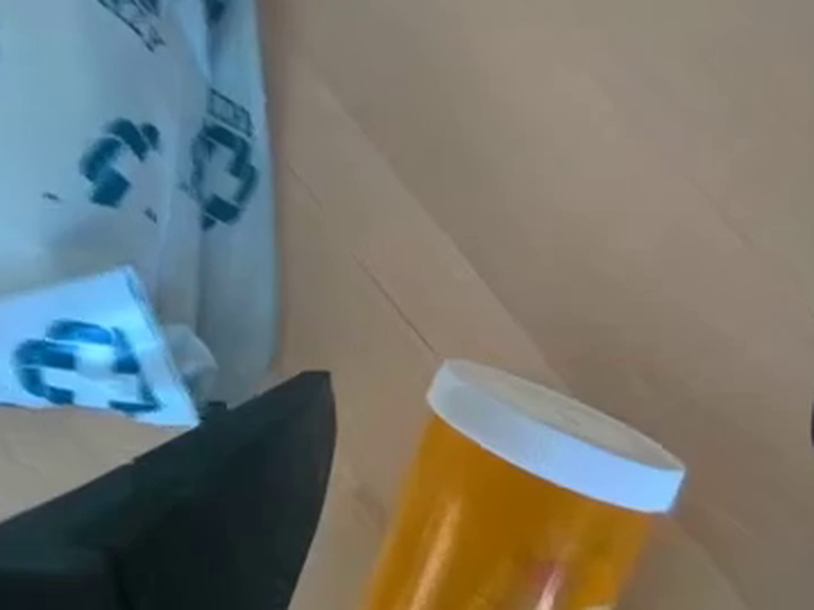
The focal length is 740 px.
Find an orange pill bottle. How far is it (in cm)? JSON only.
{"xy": [518, 545], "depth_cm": 11.4}
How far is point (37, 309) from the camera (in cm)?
12.2
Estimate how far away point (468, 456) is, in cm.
11.6
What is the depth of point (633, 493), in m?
0.11
